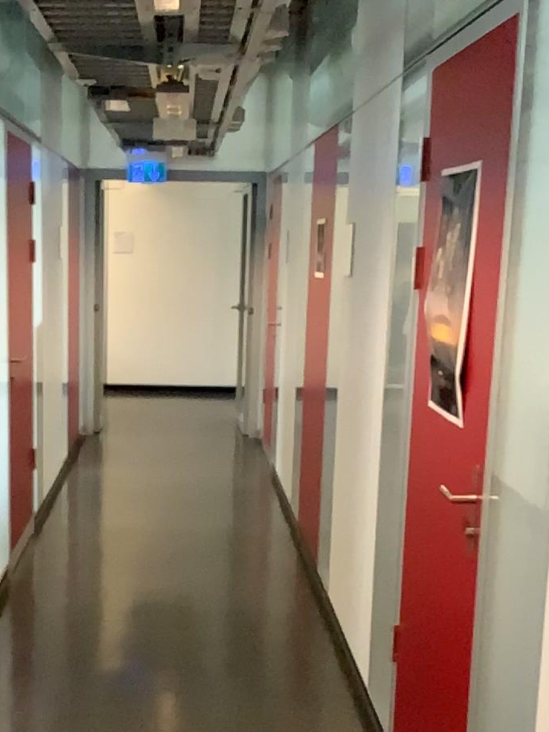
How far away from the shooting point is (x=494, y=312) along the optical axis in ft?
9.85

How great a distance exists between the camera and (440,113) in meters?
3.34

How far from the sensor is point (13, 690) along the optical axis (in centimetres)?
448

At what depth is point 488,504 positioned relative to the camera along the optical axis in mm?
2992

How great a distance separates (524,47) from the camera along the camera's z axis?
2.97 meters

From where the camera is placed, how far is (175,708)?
14.3 ft

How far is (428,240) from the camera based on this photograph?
11.1ft
